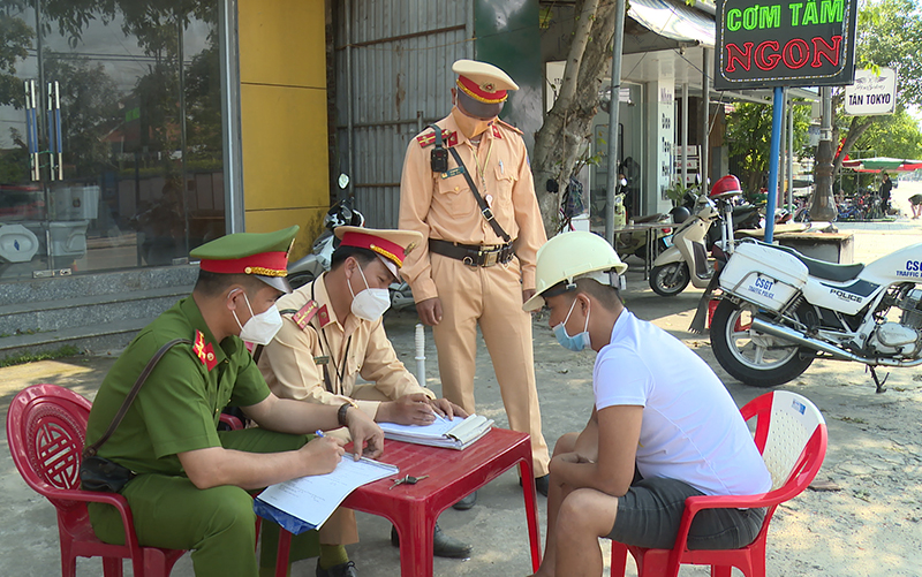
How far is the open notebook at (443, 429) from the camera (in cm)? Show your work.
Opposite edges: (379, 427), (493, 422)
True span ≈ 38.8 cm
Apparent span = sqrt((493 - 379)^2 + (427 - 422)^2) = 114 px
Focal length ≈ 790 px
Depth = focal length * true span / apparent span = 790 * 38.8 / 114 = 268.9 cm
